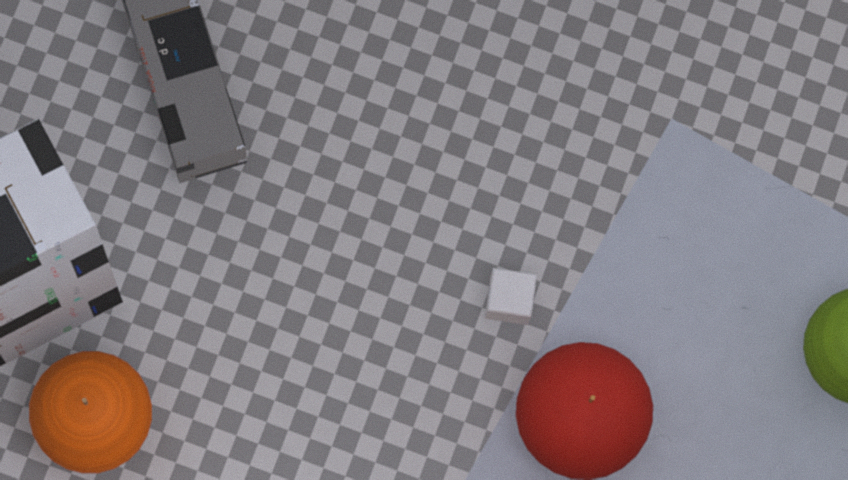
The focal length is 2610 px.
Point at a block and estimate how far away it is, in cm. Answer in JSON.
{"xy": [510, 296], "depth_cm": 149.1}
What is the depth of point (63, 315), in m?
1.46
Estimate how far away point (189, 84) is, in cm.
149.9
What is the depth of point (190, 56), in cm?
150.2
